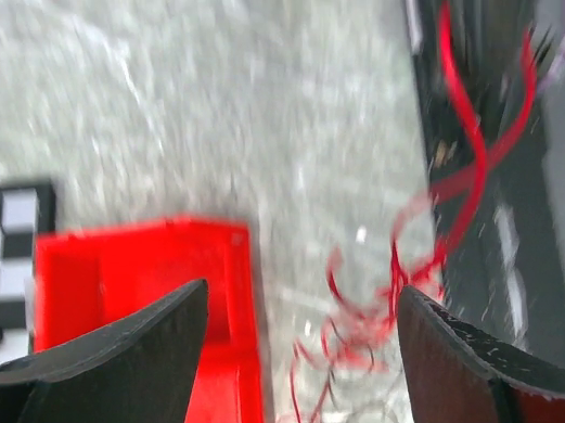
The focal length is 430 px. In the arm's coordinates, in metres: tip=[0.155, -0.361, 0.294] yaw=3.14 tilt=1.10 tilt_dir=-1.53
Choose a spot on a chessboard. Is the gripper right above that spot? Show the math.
Chessboard: pixel (10, 213)
Where the gripper would land: (337, 322)
Offset right in the picture: about -0.341 m
Offset up in the picture: about 0.106 m
Picture right, in the arm's axes = (cos(yaw), sin(yaw)) = (cos(3.14), sin(3.14)) = (-1.000, 0.002)
Picture up, in the arm's axes = (-sin(yaw), cos(yaw)) = (-0.002, -1.000)
Move = offset right * picture right + offset up * picture up = -0.341 * (-1.000, 0.002) + 0.106 * (-0.002, -1.000) = (0.341, -0.107) m
Goal = tip + move = (0.155, -0.361) + (0.341, -0.107) = (0.496, -0.468) m
Distance to move = sqrt(0.341^2 + (-0.107)^2) = 0.357 m
Lined up (within 0.02 m)? 0.357 >= 0.02, so no
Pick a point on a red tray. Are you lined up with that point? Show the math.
Red tray: pixel (97, 277)
Where the gripper would land: (337, 322)
Offset right in the picture: about -0.246 m
Offset up in the picture: about 0.042 m
Picture right, in the arm's axes = (cos(yaw), sin(yaw)) = (cos(3.14), sin(3.14)) = (-1.000, 0.002)
Picture up, in the arm's axes = (-sin(yaw), cos(yaw)) = (-0.002, -1.000)
Move = offset right * picture right + offset up * picture up = -0.246 * (-1.000, 0.002) + 0.042 * (-0.002, -1.000) = (0.246, -0.042) m
Goal = tip + move = (0.155, -0.361) + (0.246, -0.042) = (0.401, -0.403) m
Distance to move = sqrt(0.246^2 + (-0.042)^2) = 0.250 m
Lined up (within 0.02 m)? 0.250 >= 0.02, so no
